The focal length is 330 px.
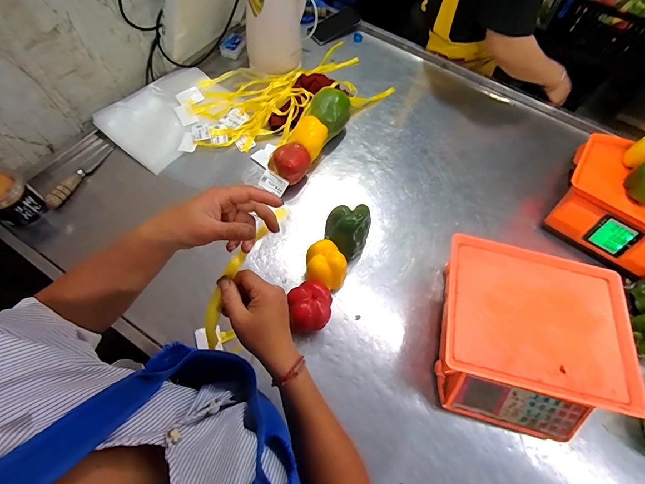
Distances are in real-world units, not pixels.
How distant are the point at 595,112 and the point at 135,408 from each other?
2831 mm

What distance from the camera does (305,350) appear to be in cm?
60.2

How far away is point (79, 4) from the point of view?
635 millimetres

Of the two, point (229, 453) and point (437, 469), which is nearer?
point (229, 453)

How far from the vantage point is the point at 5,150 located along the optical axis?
2.152ft

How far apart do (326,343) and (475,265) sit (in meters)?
0.303

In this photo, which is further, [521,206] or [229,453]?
[521,206]

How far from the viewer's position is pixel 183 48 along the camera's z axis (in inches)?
33.42

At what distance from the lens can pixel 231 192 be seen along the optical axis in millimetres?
356

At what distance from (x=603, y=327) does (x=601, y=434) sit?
0.689ft

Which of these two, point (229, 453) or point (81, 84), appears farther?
point (81, 84)

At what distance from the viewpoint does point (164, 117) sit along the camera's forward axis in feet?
2.631

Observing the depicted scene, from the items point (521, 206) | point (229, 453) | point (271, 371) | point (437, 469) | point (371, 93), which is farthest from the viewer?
point (371, 93)

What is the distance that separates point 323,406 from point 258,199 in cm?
23.5

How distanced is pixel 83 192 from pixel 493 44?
3.405 feet

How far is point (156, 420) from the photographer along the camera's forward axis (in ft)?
0.813

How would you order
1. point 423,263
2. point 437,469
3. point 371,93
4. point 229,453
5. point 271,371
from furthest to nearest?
point 371,93
point 423,263
point 437,469
point 271,371
point 229,453

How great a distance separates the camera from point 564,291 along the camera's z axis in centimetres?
55.8

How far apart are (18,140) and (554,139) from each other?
127.0cm

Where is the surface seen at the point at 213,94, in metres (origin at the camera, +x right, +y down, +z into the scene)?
(-0.287, -0.386, 0.856)

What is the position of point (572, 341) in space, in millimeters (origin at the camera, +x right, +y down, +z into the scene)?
(398, 159, 520)

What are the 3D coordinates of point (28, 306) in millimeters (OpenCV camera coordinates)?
(-322, 70, 358)

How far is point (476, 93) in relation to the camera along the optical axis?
953 mm
